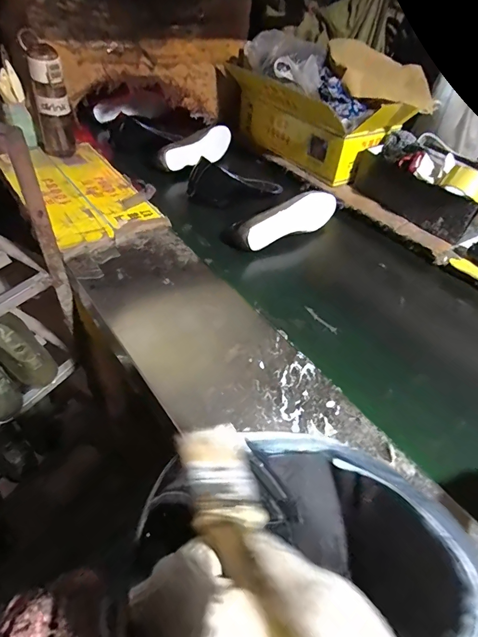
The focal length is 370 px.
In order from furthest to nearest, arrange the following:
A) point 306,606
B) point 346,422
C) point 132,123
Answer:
1. point 132,123
2. point 346,422
3. point 306,606

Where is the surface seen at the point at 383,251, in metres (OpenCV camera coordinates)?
(0.326, -0.151, 0.825)

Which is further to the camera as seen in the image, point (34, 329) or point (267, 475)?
point (34, 329)

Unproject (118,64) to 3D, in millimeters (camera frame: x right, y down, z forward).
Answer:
(-309, -650, 933)

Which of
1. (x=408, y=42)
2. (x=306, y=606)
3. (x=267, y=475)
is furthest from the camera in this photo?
(x=408, y=42)

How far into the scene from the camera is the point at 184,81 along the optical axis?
1031mm

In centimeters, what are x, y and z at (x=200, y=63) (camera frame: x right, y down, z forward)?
(-10.8, -72.0, 103.0)

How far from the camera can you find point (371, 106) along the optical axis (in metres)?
0.84

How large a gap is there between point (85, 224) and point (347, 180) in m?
0.68

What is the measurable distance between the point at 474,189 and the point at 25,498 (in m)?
1.10

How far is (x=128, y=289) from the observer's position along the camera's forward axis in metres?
0.62

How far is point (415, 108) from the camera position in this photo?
86.6 cm

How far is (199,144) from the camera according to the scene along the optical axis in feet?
3.30

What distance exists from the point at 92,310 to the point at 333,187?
681mm

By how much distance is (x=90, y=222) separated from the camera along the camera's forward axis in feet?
2.38

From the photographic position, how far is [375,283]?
31.31 inches

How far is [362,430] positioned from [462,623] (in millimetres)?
260

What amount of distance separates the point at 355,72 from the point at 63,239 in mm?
758

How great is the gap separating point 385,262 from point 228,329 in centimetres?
43.7

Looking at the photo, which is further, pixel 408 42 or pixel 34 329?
pixel 408 42

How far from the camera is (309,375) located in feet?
1.75

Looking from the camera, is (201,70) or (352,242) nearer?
(352,242)

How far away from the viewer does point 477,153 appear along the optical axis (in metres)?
1.56
